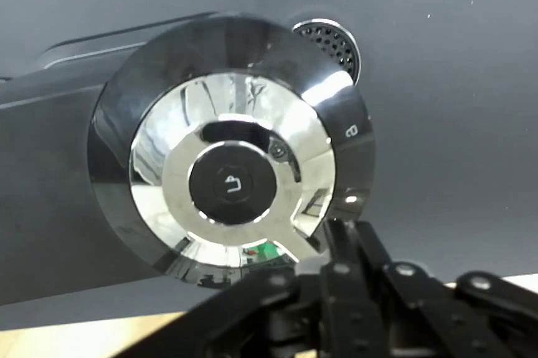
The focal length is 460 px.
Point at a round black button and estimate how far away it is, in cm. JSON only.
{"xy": [231, 177], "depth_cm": 20.6}
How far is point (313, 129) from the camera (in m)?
0.206
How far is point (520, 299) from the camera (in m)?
0.114
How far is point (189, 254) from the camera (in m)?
0.229
